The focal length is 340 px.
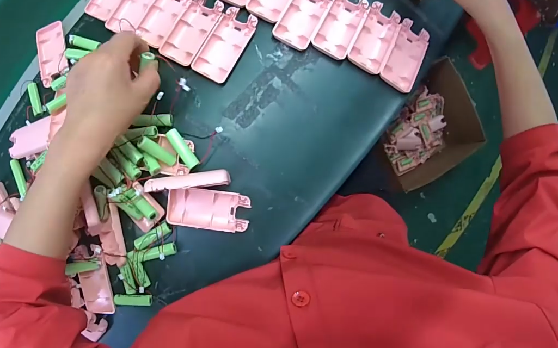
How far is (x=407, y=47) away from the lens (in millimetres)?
397

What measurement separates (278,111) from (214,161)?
0.10 meters

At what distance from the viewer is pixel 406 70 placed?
39.3 centimetres

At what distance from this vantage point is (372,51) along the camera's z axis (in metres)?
0.39

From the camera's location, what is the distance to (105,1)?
37.0cm

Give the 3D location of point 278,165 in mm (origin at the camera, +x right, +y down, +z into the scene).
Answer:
(0, -10, 393)

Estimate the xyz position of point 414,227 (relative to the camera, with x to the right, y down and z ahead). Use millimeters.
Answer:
(513, 193, 1176)

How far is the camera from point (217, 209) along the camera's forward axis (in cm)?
37.8

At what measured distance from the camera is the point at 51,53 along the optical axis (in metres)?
0.37

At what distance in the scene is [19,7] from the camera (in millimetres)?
392

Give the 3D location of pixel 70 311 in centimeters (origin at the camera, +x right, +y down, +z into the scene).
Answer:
(-18.3, 12.9, 24.5)

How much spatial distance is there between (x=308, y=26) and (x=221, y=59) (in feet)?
0.38

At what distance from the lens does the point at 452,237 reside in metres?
1.19

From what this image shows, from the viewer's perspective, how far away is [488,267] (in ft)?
0.93
